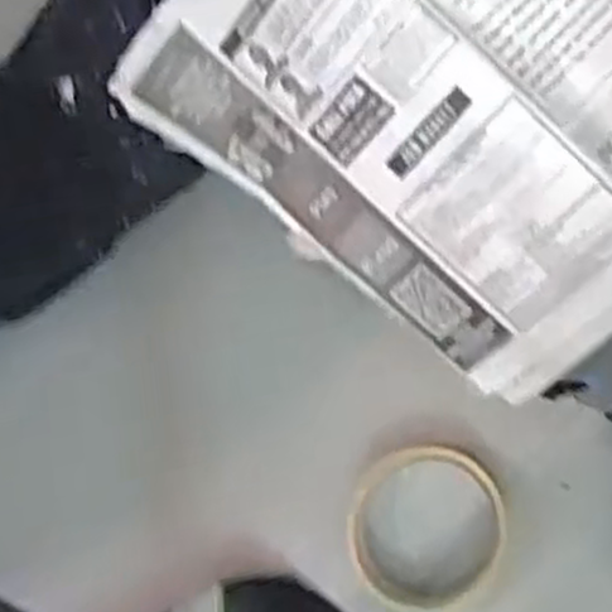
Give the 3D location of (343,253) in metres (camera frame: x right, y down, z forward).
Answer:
(0.020, -0.028, 0.528)

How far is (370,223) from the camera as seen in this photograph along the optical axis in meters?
0.51

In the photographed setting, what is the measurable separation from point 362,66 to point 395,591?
288mm

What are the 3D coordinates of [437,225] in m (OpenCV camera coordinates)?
(0.065, -0.040, 0.491)

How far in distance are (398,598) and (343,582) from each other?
43 millimetres

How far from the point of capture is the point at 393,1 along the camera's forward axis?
1.446 ft

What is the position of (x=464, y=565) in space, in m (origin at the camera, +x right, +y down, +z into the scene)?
(0.092, 0.147, 0.586)

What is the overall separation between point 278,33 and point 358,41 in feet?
0.14

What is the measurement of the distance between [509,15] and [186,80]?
173mm

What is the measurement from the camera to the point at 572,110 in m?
0.44

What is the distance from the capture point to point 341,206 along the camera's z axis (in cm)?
51.3

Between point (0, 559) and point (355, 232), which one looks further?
point (0, 559)

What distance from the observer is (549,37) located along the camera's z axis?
44.1 centimetres

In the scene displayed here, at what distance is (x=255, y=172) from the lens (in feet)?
1.73

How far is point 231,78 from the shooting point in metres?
0.50

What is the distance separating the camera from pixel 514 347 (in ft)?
1.66

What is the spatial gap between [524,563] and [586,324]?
17.4 centimetres

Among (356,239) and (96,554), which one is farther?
(96,554)

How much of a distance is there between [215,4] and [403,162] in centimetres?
12.0

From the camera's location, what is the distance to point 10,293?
0.59m
